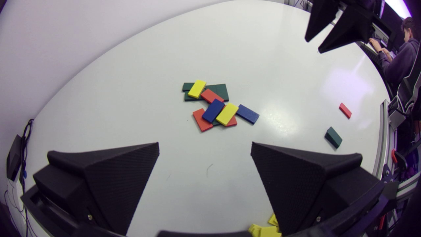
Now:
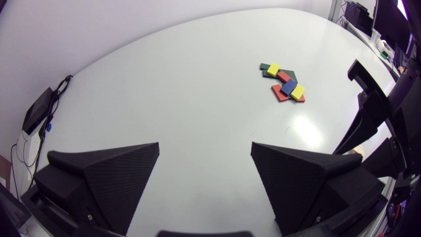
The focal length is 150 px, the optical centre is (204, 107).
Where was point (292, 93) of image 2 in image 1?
[218, 117]
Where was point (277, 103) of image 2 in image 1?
[198, 134]
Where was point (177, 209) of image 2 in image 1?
out of view
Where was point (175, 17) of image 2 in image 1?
[108, 40]
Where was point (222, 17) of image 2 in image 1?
[156, 28]
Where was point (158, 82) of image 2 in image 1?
[89, 125]
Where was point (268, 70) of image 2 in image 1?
[190, 91]
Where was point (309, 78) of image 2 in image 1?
[248, 88]
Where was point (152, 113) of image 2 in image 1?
hidden
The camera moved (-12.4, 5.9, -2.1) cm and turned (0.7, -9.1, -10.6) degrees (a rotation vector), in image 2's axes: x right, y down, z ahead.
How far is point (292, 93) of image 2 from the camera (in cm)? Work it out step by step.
In image 1: (218, 117)
Lens distortion: too large to triangulate
Estimated depth ≈ 27.0 cm
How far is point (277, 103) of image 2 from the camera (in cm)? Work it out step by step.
In image 1: (198, 134)
Lens distortion: too large to triangulate
Estimated depth ≈ 27.4 cm
